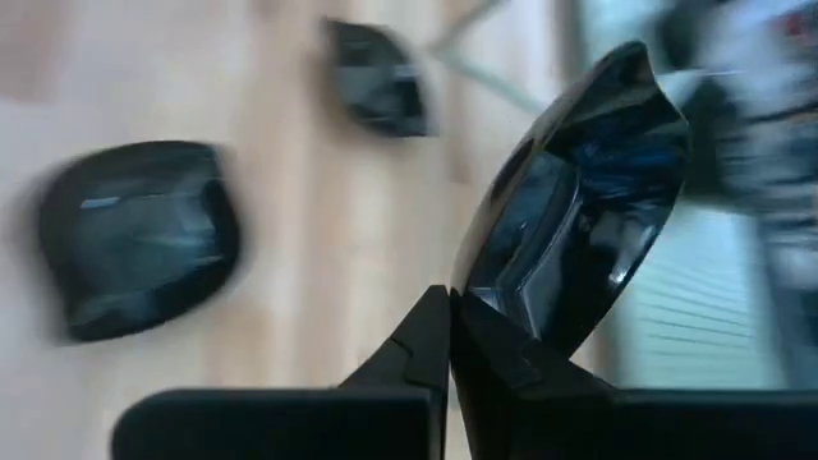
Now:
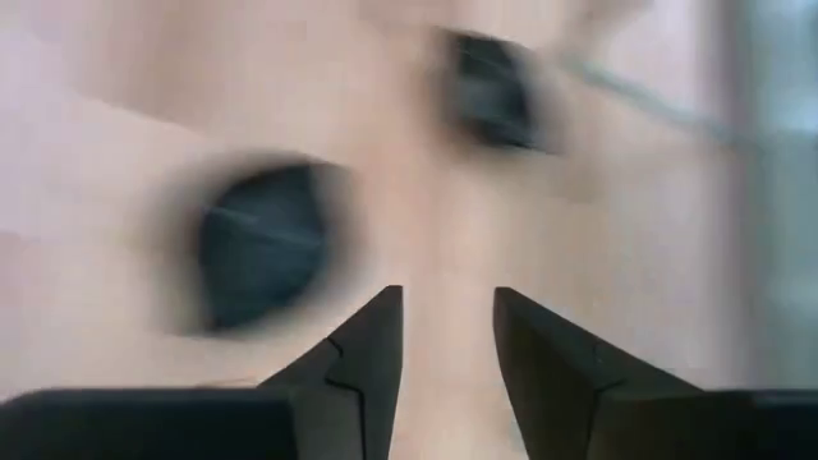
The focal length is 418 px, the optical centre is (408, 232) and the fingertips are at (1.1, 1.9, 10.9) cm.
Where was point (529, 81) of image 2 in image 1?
[408, 69]
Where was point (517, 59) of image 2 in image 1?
[396, 48]
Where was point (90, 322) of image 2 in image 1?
out of view
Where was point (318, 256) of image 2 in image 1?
[219, 240]
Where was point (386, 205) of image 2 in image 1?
[281, 188]
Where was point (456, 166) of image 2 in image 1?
[344, 151]
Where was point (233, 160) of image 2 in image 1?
[117, 143]
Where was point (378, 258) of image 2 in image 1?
[279, 241]
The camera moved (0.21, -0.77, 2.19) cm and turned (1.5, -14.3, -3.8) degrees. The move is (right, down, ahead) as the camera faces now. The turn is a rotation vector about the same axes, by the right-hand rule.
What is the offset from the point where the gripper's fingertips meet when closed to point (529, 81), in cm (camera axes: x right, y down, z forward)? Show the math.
Same point in image 1: (408, 69)
Lens distortion: small
Corrected for the turn = (408, 69) rotated by (-1.5, 14.3, 3.8) degrees = (525, 80)
Disparity in x = 525 - 529 = -4 px, too small to triangulate
Depth ≈ 30.8 cm
Right of the camera ≈ 9.0 cm
Down from the camera ≈ -11.3 cm
From the fingertips = (right, down, depth) - fingertips = (9.0, -11.3, 30.8) - (1.1, 1.9, 10.9) = (7.9, -13.2, 19.9) cm
Is that point where the fingertips would close? no
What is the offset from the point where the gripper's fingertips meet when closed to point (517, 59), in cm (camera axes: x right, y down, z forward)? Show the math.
Same point in image 1: (396, 48)
Lens distortion: small
Corrected for the turn = (396, 48) rotated by (-1.5, 14.3, 3.8) degrees = (514, 59)
Disparity in x = 514 - 517 = -3 px, too small to triangulate
Depth ≈ 30.5 cm
Right of the camera ≈ 8.0 cm
Down from the camera ≈ -12.8 cm
From the fingertips = (right, down, depth) - fingertips = (8.0, -12.8, 30.5) - (1.1, 1.9, 10.9) = (6.9, -14.7, 19.6) cm
Is that point where the fingertips would close? no
